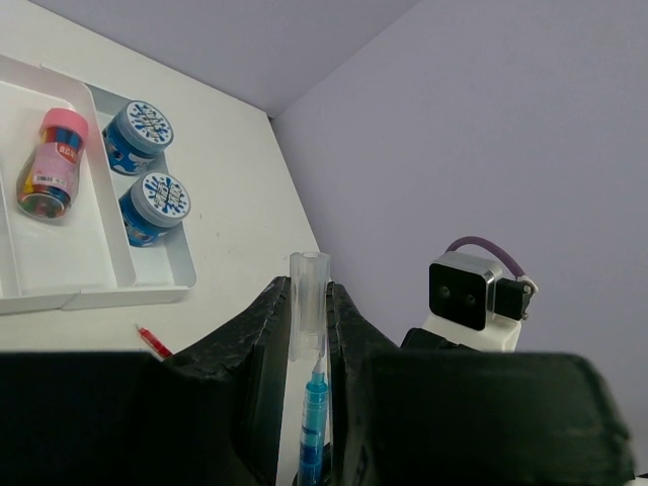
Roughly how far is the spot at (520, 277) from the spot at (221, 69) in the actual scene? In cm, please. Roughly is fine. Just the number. 67
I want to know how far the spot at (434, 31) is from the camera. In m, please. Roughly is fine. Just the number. 0.74
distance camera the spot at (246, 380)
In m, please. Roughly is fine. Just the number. 0.07
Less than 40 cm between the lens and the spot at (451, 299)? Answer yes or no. Yes
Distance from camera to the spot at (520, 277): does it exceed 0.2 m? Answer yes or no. Yes
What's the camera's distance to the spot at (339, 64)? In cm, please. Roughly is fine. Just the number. 84
